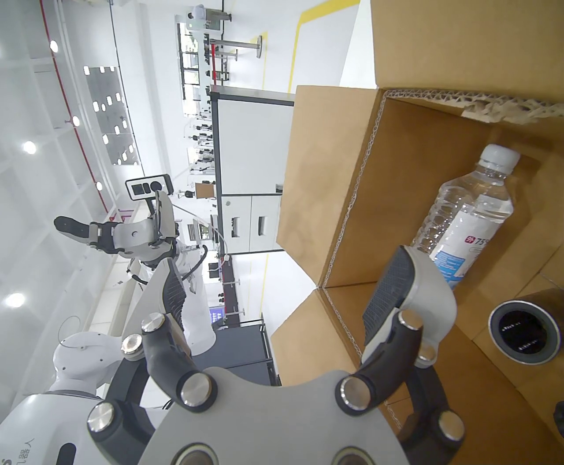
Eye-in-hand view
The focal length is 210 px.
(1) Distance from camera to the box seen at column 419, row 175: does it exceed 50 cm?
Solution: no
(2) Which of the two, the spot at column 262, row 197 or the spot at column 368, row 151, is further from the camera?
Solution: the spot at column 262, row 197
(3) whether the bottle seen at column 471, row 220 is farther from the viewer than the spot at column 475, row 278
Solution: no
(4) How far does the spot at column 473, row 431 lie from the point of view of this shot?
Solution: 16.0 cm
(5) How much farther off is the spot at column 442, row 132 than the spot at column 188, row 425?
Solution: 15.4 cm
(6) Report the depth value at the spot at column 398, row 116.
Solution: 18.5 cm
